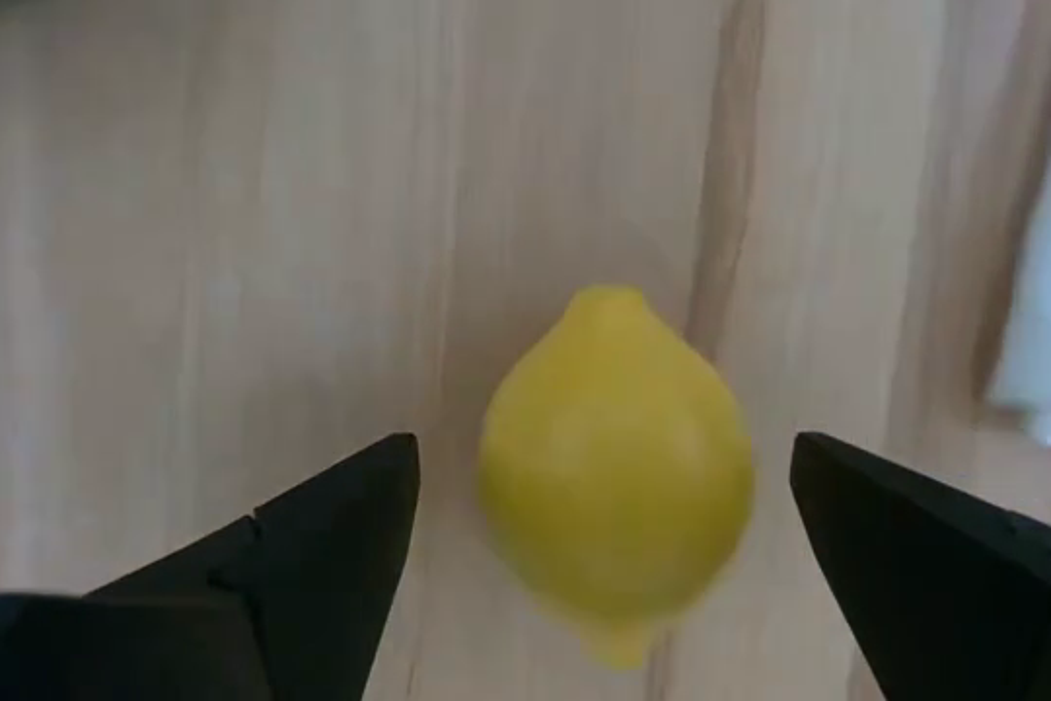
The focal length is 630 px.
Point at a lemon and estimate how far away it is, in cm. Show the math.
Pixel: (616, 446)
Edges: (507, 375), (720, 564)
Apparent size = sqrt((720 - 507)^2 + (564 - 375)^2) = 285 px
True size ≈ 4.1 cm
Distance from the camera = focal length * true size / apparent size = 630 * 4.1 / 285 = 9.1 cm
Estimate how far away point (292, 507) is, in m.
0.076
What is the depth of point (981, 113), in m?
0.129
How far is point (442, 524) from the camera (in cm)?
11.9
